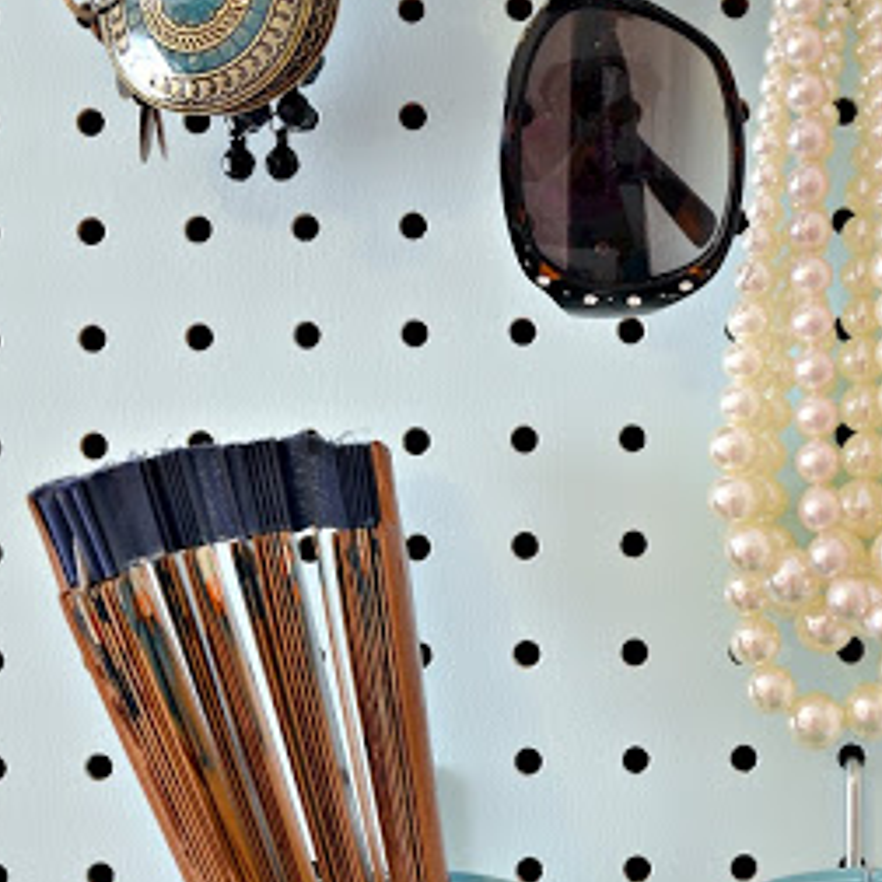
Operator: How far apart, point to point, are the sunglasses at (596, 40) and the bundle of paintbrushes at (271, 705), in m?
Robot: about 0.165 m
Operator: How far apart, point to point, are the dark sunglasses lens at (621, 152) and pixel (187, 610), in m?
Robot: about 0.140 m
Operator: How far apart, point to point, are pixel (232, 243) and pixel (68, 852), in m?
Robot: about 0.157 m
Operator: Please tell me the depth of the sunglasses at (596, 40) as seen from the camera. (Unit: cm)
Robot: about 51.9 cm
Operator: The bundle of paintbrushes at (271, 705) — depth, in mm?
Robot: about 511 mm
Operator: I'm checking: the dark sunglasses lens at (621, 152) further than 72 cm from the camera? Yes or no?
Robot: no
